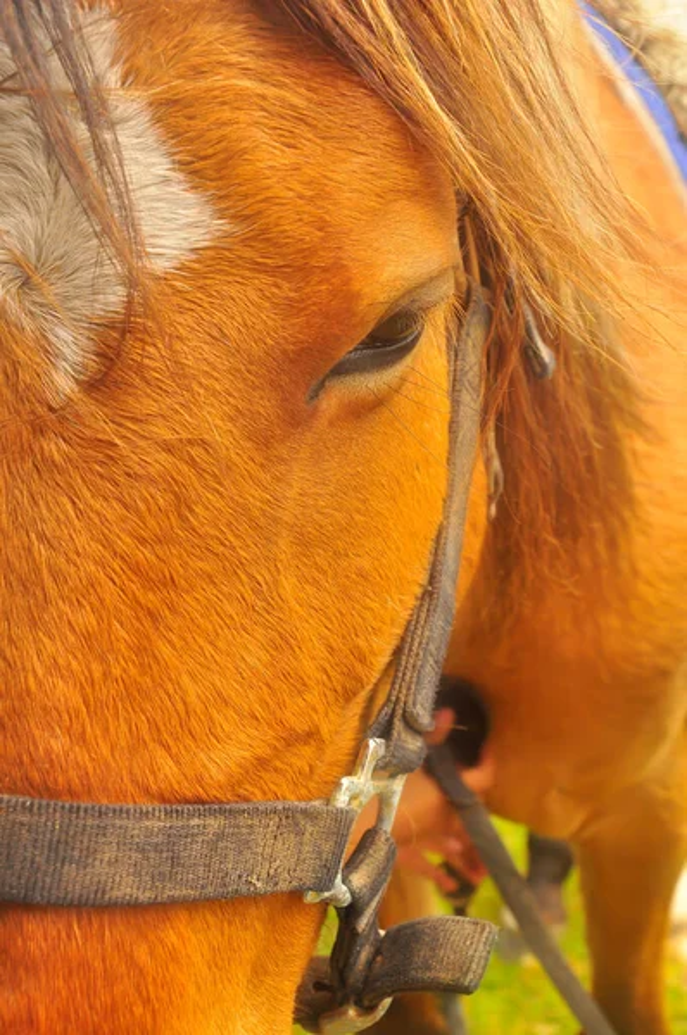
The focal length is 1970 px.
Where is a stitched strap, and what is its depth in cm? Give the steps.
Location: (444, 561)
Edges: (399, 771), (482, 292)
Span in pixels = sqrt((482 - 399)^2 + (771 - 292)^2) = 486 px
Real span ≈ 21.0 cm
Depth = focal length * real span / span in pixels = 1970 * 21.0 / 486 = 85.1 cm
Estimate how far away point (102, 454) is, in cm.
71.1
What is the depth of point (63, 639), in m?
0.704
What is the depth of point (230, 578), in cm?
73.3
